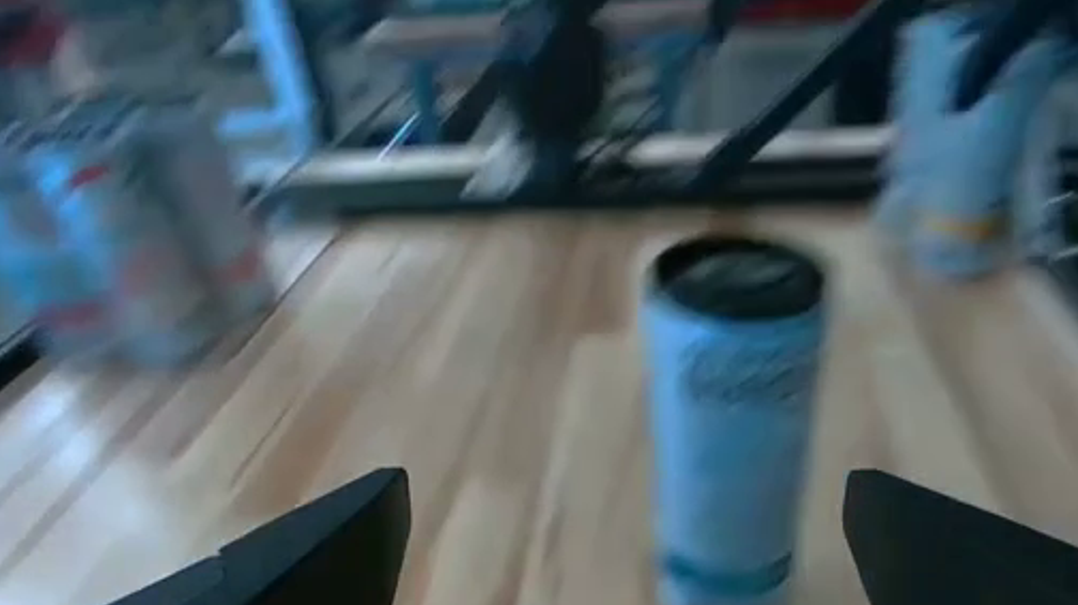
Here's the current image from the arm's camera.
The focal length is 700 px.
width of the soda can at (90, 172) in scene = 2.2 in
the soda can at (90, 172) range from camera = 16.2 in
